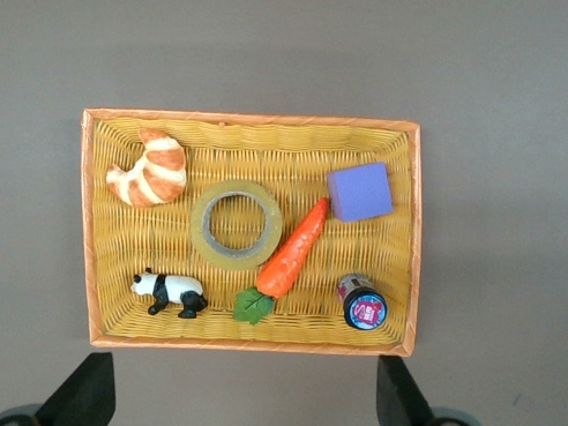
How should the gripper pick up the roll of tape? Grasp the ring across its rim.
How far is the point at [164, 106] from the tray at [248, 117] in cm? 13 cm
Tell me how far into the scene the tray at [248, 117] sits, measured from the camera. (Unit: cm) 51 cm
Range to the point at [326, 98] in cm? 58 cm
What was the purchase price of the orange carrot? The purchase price of the carrot cannot be determined from the photo.
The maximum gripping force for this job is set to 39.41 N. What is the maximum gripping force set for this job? The maximum gripping force is set to 39.41 N.
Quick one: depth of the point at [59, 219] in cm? 58 cm
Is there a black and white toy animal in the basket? Yes, there is a black and white toy panda in the basket.
